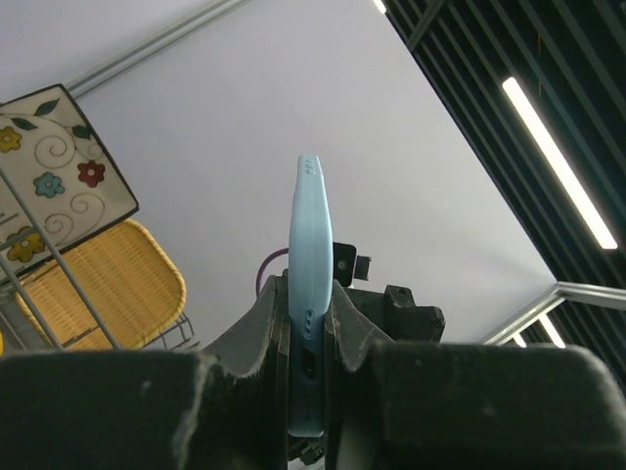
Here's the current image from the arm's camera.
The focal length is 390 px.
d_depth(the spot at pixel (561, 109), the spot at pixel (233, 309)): 47 inches
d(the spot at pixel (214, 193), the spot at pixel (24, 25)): 18 inches
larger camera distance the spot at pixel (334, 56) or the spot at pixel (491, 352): the spot at pixel (334, 56)
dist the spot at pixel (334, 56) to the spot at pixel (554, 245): 106 inches
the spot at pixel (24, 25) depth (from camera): 27 inches
